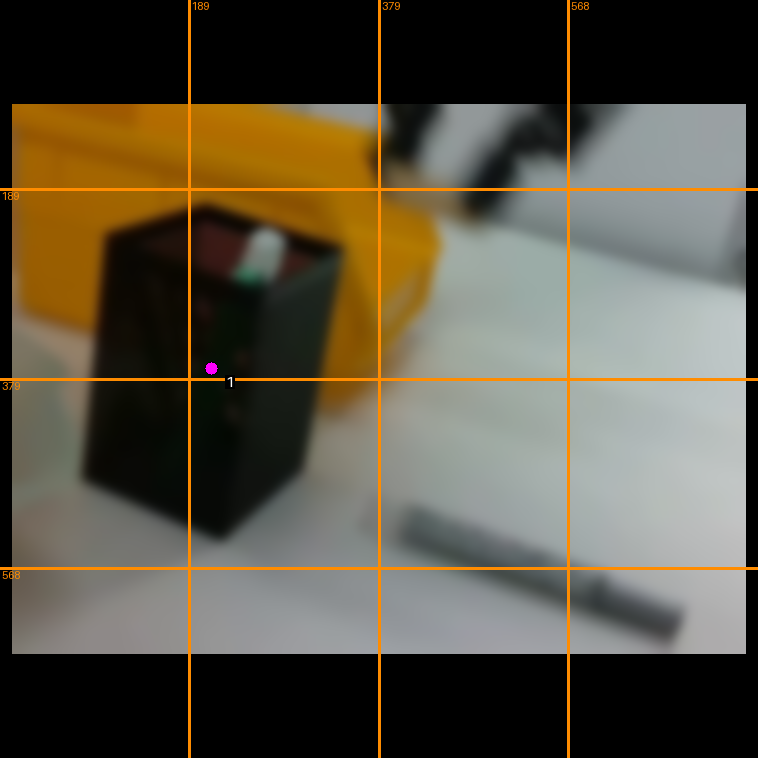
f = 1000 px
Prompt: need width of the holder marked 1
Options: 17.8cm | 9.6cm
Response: 9.6cm

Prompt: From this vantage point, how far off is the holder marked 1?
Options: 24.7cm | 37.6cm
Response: 37.6cm

